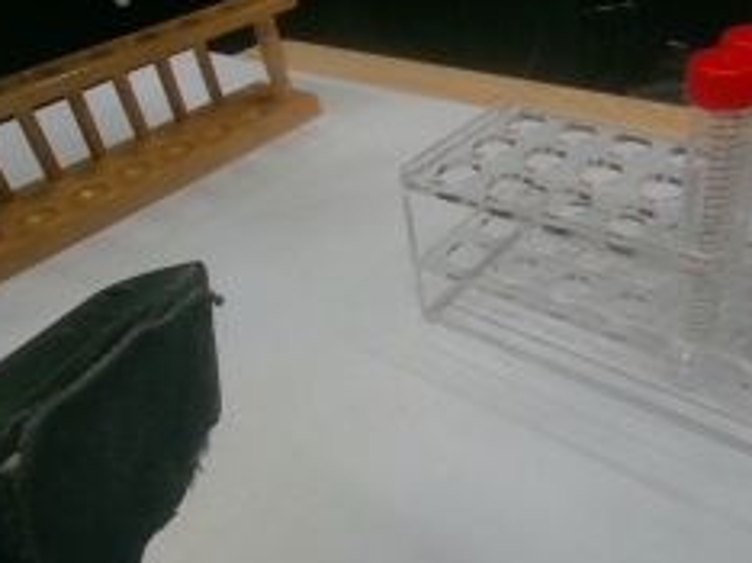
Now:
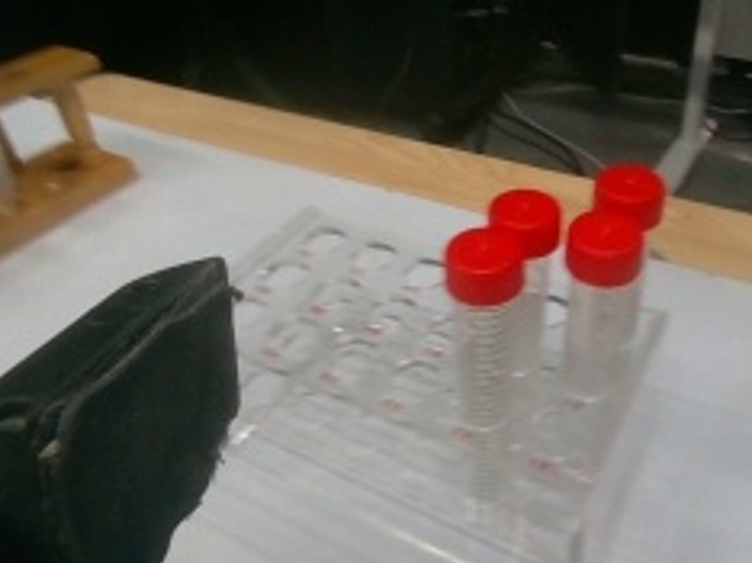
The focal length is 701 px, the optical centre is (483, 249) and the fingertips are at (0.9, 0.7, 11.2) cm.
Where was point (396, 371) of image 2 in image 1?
[610, 218]
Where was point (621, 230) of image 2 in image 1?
out of view
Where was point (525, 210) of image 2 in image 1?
out of view
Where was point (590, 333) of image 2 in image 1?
out of view
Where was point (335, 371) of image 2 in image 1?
[555, 211]
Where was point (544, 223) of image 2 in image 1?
out of view
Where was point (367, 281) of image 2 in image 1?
[573, 152]
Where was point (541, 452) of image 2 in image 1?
out of view
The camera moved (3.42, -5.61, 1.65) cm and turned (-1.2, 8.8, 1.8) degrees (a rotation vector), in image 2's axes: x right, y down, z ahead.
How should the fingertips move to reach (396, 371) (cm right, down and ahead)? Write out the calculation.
Match in image 1: (610, 218)
Lens distortion: small
With the camera's turn undone = (610, 218) rotated by (1.2, -8.8, -1.8) degrees = (500, 202)
Parallax in y = 202 − 371 = -169 px
Pixels from centre = 202 − 249 = -47 px
Depth = (focal length × move down − pixels from centre × move ahead) ÷ parallax = (701 × (-5.61) − (-47) × 1.65) ÷ (-169) = (-3932.61 − (-77.55)) ÷ (-169) = -3855.06 ÷ (-169) = 22.8 cm
Right of the camera = (x − centre x) × depth ÷ focal length = (396 − 483) × 22.8 ÷ 701 = -2.8 cm
Down from the camera = (y − centre y) × depth ÷ focal length = (371 − 249) × 22.8 ÷ 701 = 4.0 cm
Offset = (right, down, depth) − fingertips = (-2.8, 4.0, 22.8) − (0.9, 0.7, 11.2) = (-3.7, 3.3, 11.6) cm
Between the fingers? no
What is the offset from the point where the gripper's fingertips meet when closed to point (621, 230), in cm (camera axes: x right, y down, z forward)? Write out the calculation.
Match in image 1: out of view, so can't triangulate
Depth ≈ 18.3 cm
Right of the camera = (x − centre x) × depth ÷ focal length = (621 − 483) × 18.3 ÷ 701 = 3.6 cm
Down from the camera = (y − centre y) × depth ÷ focal length = (230 − 249) × 18.3 ÷ 701 = -0.5 cm
Offset = (right, down, depth) − fingertips = (3.6, -0.5, 18.3) − (0.9, 0.7, 11.2) = (2.7, -1.2, 7.1) cm
Between the fingers? no
